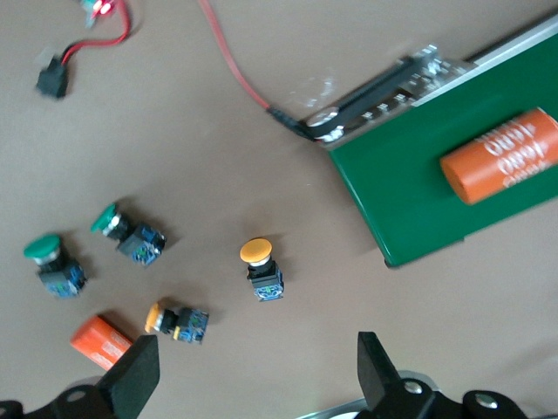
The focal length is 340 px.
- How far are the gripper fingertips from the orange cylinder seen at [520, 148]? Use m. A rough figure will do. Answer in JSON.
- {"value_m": 0.25}
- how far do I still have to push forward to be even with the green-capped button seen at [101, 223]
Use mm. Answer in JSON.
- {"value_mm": 213}
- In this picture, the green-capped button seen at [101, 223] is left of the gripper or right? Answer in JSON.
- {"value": "left"}
